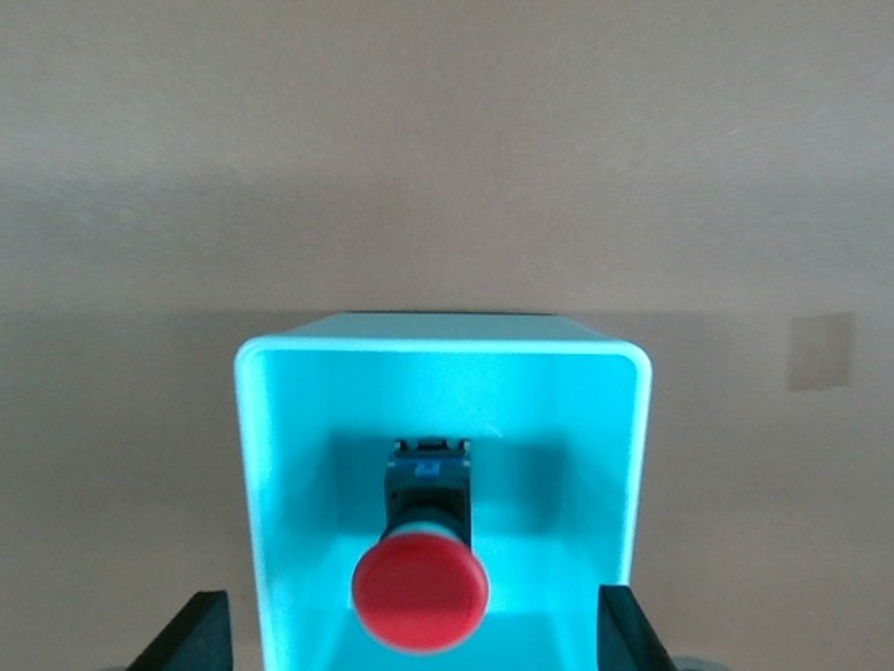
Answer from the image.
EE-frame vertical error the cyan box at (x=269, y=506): up by 22 mm
